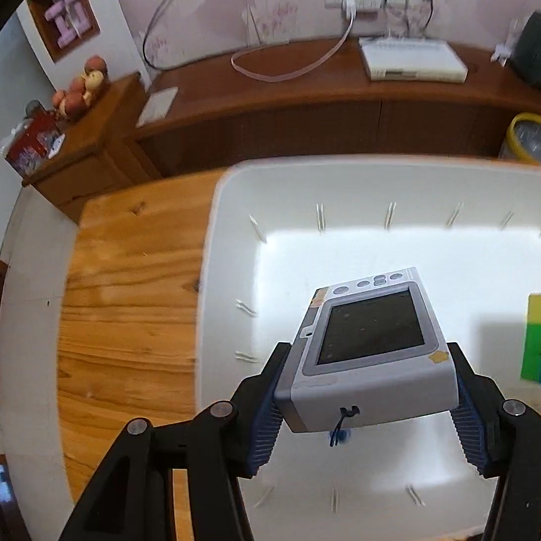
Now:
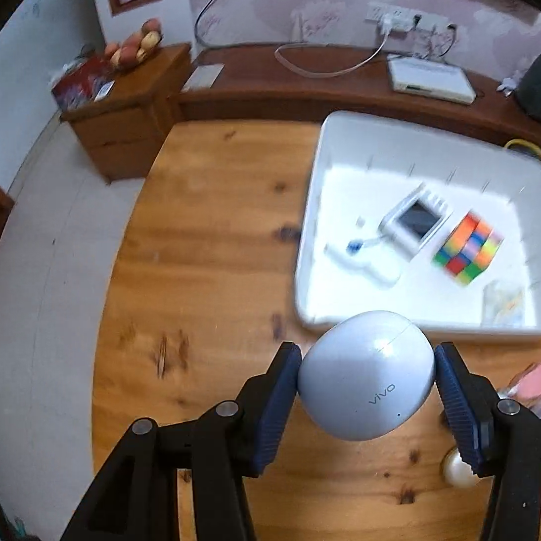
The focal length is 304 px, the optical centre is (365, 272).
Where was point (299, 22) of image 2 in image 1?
[253, 22]
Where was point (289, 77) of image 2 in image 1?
[248, 87]
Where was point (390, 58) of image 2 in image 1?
[362, 43]
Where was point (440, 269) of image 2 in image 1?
hidden
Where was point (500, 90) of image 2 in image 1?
[494, 60]
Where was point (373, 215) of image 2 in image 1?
hidden
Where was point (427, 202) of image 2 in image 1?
[418, 278]
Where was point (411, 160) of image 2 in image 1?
[386, 204]
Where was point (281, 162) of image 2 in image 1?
[199, 240]
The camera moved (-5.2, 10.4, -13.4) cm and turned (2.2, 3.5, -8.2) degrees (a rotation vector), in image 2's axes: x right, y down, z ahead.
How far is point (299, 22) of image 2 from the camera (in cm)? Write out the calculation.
In image 1: (253, 22)
Lens distortion: too large to triangulate
Depth by eye ~ 90.4 cm
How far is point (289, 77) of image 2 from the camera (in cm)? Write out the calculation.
In image 1: (248, 87)
Lens distortion: too large to triangulate
Depth by eye ~ 88.6 cm
